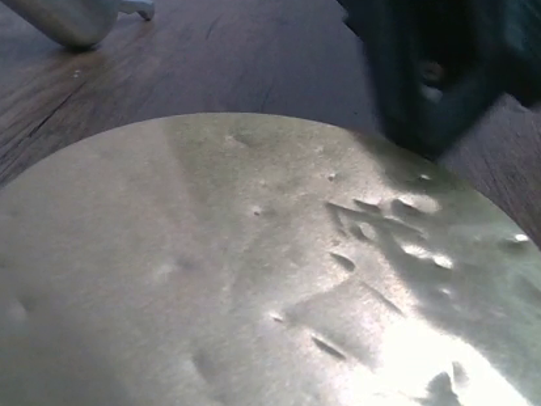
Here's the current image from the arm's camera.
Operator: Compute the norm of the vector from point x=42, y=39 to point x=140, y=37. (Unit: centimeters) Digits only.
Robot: 6.9
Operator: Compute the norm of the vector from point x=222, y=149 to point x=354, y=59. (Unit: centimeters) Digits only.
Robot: 30.9
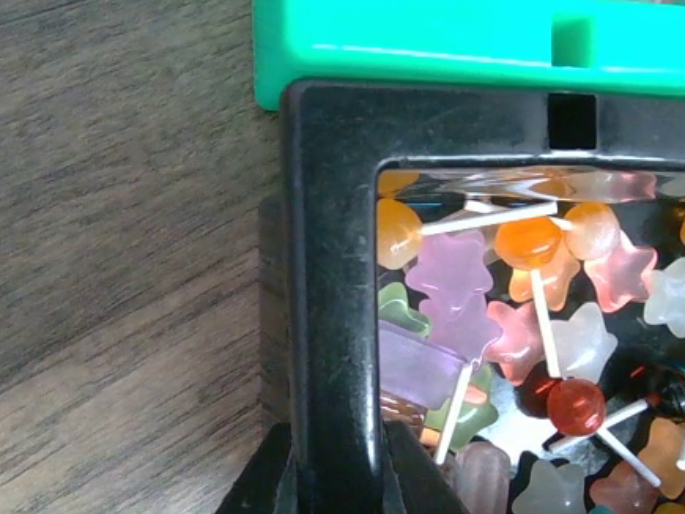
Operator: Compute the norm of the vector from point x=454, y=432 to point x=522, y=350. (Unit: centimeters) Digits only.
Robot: 2.7
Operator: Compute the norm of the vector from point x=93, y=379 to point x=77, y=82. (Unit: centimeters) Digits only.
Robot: 6.4
